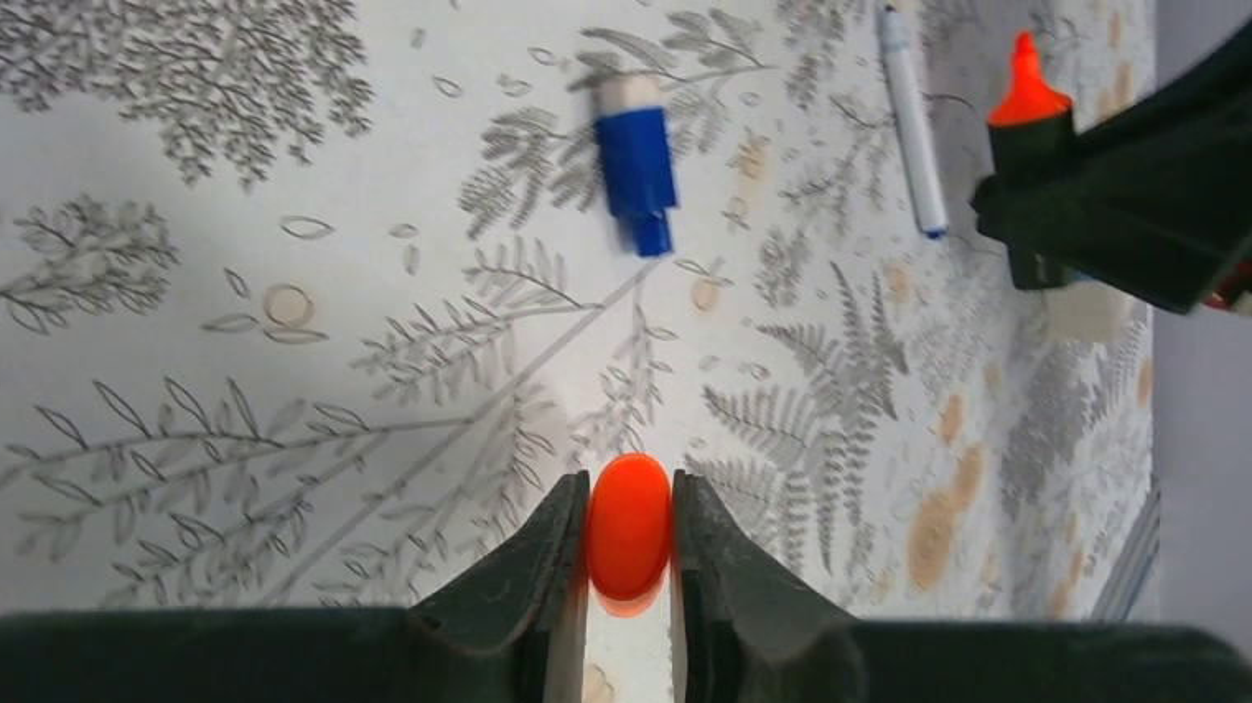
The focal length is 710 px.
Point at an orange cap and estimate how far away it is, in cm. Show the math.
Pixel: (628, 539)
Edges: (628, 455), (628, 616)
Size in the image = 616 - 455 = 161 px
True size ~ 2.8 cm
Distance from the camera = focal length * true size / size in the image = 710 * 2.8 / 161 = 12.3 cm
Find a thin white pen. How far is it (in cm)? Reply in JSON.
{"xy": [895, 48], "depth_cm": 24.5}
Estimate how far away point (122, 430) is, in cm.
10.9
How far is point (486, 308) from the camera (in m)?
0.150
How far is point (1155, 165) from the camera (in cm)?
23.1
